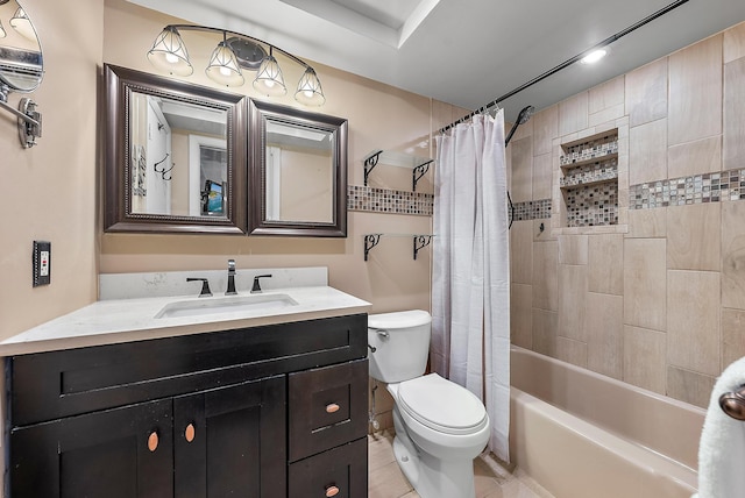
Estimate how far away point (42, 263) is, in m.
0.871
